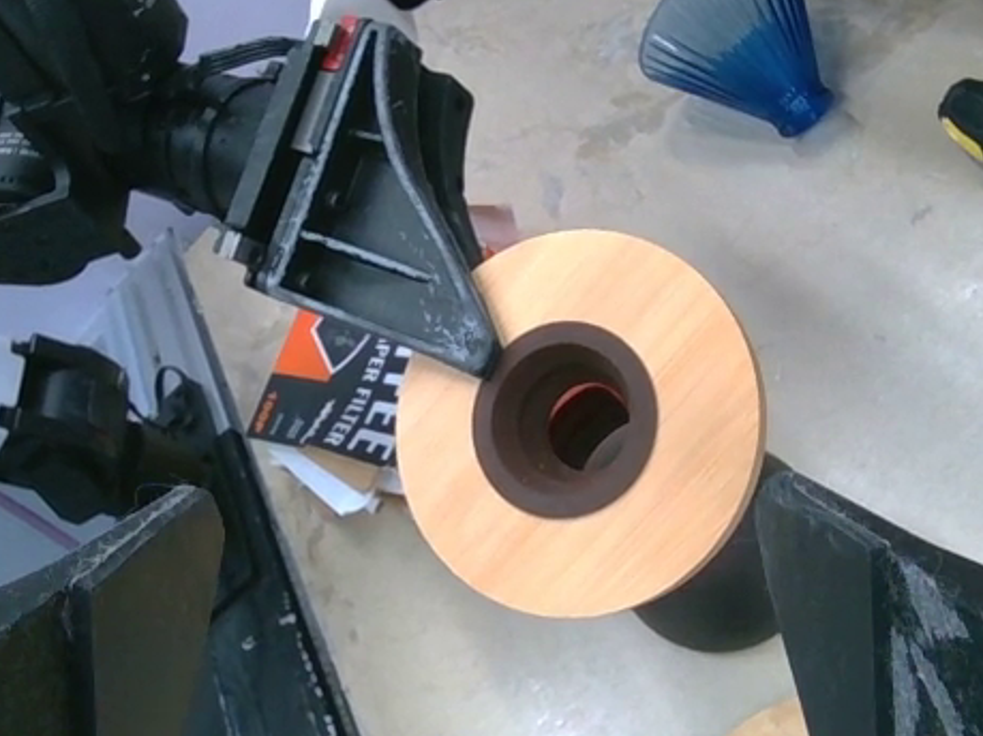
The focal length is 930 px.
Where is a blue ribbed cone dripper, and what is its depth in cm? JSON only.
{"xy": [724, 46], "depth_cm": 46.8}
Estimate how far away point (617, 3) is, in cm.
60.7
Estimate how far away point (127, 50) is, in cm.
32.5
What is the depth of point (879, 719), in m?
0.101
